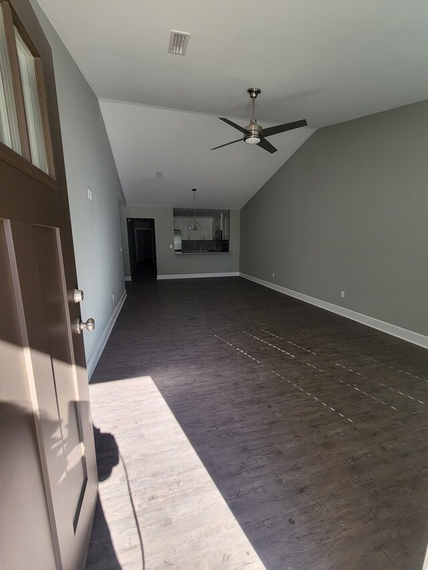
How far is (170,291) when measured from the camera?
636 cm

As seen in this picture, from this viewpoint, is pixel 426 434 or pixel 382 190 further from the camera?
pixel 382 190

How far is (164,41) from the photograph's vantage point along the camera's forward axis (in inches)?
83.8

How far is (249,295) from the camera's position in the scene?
5.89 meters

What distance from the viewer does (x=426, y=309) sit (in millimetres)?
3129

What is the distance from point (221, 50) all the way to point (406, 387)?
3.48 metres

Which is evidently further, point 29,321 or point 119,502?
point 119,502

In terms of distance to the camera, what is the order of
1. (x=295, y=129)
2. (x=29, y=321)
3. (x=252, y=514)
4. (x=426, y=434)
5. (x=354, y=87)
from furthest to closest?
(x=295, y=129), (x=354, y=87), (x=426, y=434), (x=252, y=514), (x=29, y=321)

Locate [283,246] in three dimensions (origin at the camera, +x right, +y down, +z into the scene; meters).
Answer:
(1.64, -0.92, 5.95)

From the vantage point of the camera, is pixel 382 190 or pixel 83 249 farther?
pixel 382 190

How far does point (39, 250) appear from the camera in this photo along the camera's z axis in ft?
2.54

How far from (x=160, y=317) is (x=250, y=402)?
8.53ft

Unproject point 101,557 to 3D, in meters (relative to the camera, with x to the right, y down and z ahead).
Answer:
(-0.49, 1.18, 1.09)

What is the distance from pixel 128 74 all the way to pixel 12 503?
3.48 meters

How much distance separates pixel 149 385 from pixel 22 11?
237 cm

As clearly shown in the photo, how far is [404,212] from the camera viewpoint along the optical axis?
10.9ft

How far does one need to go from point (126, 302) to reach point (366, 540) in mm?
4995

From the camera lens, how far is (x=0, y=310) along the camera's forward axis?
0.54 m

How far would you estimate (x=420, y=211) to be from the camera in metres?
3.13

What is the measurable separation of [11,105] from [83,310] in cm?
201

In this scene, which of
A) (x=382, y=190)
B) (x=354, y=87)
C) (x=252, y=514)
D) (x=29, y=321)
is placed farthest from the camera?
(x=382, y=190)

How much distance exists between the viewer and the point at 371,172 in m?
3.70

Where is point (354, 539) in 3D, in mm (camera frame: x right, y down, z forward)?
(650, 1177, 1160)
